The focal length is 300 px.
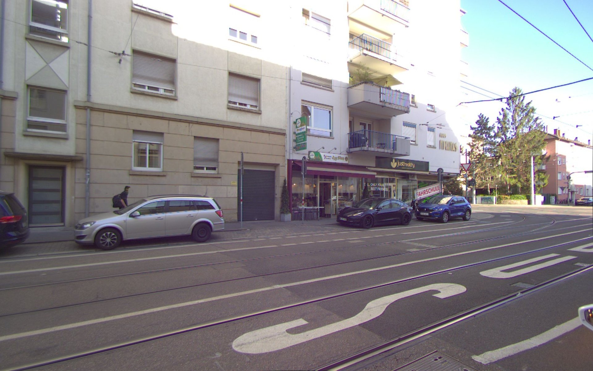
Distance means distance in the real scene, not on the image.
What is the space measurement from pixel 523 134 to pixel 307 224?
182 feet

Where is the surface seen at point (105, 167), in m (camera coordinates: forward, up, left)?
(12.05, 0.76, 7.66)

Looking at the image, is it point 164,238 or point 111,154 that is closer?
point 164,238

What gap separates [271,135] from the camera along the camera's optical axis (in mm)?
16177

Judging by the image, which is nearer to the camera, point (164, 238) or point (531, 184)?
point (164, 238)

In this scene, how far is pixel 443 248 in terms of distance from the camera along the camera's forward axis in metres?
8.05

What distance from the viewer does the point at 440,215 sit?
17722 millimetres

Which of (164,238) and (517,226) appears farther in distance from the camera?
(517,226)

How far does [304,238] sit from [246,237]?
86.4 inches

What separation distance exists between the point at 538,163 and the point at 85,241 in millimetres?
72217

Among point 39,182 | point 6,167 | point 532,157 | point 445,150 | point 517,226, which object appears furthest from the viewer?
point 532,157

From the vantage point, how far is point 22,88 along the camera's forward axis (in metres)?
10.7

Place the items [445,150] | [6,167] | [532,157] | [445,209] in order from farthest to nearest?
[532,157] → [445,150] → [445,209] → [6,167]

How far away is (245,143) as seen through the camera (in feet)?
50.4

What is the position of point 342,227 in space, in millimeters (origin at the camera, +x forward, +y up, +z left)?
(13929, -1747, -2023)

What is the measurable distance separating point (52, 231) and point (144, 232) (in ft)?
13.9

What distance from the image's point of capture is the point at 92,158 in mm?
11802

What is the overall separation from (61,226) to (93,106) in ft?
14.7

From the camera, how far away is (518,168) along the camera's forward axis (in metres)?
62.4

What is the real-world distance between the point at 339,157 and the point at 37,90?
1495cm

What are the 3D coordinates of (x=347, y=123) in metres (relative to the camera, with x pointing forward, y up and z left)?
(19.27, 3.91, -3.09)

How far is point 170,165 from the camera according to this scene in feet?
43.9

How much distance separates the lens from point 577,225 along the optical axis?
13.4m
